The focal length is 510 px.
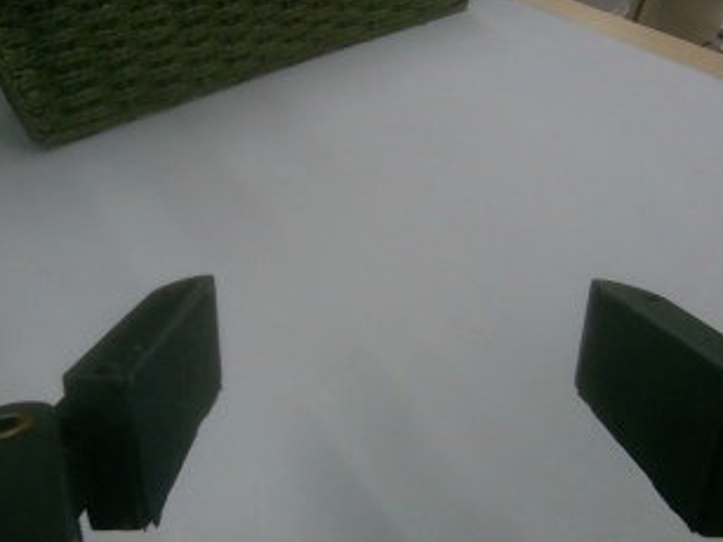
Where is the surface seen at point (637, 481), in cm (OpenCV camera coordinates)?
(9.7, 7.4, 18.0)

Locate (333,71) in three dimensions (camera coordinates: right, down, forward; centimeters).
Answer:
(-2.1, -15.0, 38.5)

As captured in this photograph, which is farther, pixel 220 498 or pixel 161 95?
pixel 161 95

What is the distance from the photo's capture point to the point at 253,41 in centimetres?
35.9

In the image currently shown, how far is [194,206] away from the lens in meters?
0.281

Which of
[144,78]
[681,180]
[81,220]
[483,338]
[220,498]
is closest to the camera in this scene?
[220,498]

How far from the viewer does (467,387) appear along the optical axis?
0.205 meters

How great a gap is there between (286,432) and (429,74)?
292mm

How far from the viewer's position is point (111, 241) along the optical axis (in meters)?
0.262

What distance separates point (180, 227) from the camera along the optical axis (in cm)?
26.9

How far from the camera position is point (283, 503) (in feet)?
0.574

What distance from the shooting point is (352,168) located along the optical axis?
11.90 inches

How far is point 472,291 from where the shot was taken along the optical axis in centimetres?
23.9

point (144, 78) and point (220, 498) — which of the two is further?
point (144, 78)

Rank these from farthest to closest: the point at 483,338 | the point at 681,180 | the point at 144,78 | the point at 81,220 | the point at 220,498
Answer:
1. the point at 144,78
2. the point at 681,180
3. the point at 81,220
4. the point at 483,338
5. the point at 220,498

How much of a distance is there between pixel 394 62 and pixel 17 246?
0.286 meters

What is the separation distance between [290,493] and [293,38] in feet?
1.053

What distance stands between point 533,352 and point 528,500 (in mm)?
62

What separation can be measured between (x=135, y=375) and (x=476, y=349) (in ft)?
0.561

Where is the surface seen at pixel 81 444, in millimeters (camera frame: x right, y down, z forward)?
(-37, 23, 67)

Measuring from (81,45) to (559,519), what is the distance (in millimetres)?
340

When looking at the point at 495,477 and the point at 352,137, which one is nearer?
the point at 495,477

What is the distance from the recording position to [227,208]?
0.279 m
